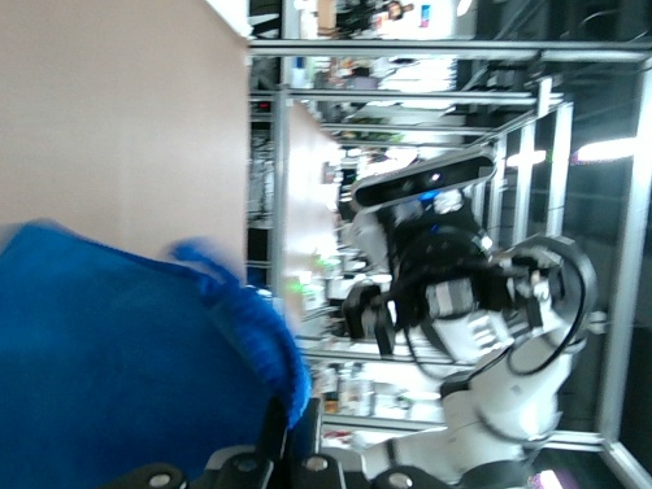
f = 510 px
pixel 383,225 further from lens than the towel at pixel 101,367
yes
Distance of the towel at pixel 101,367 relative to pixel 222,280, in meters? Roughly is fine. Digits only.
0.07
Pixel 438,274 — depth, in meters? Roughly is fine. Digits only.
0.38
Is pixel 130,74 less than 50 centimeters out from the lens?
no
